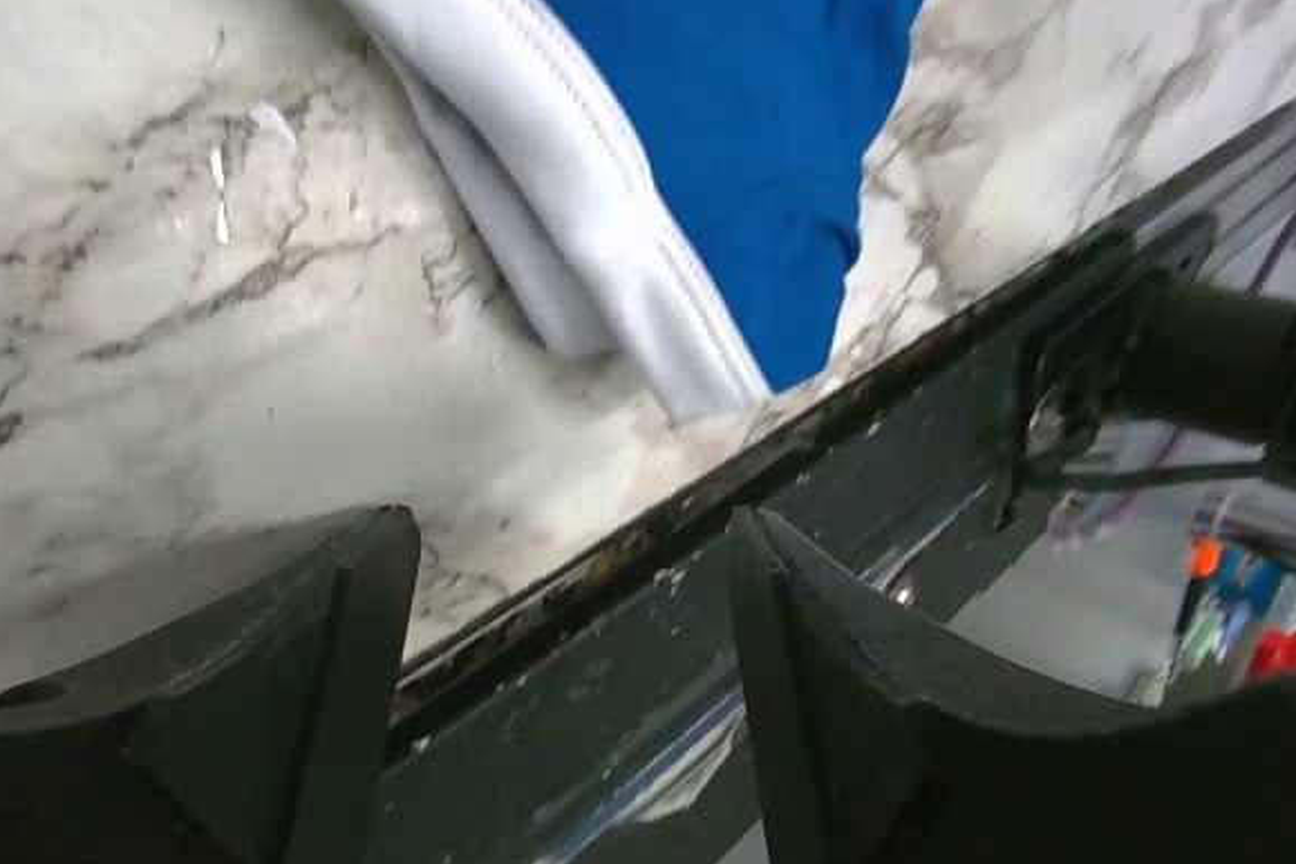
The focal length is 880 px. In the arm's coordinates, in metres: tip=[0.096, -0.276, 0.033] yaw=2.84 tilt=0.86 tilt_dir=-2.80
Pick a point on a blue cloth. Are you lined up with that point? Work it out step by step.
Blue cloth: pixel (742, 3)
Going straight down, the gripper lands at: (483, 481)
Gap right in the image ≈ 0.042 m
Gap up in the image ≈ 0.082 m
Image right, in the arm's axes = (cos(yaw), sin(yaw)) = (cos(2.84), sin(2.84)) = (-0.955, 0.297)
Image up, in the arm's axes = (-sin(yaw), cos(yaw)) = (-0.297, -0.955)
Move = gap right × image right + gap up × image up = 0.042 × (-0.955, 0.297) + 0.082 × (-0.297, -0.955) = (-0.064, -0.066) m
Target = tip + move = (0.096, -0.276) + (-0.064, -0.066) = (0.032, -0.342) m
Length of the move = √((-0.064)² + (-0.066)²) = 0.092 m
Lined up (within 0.02 m)? 0.092 ≥ 0.02, so no
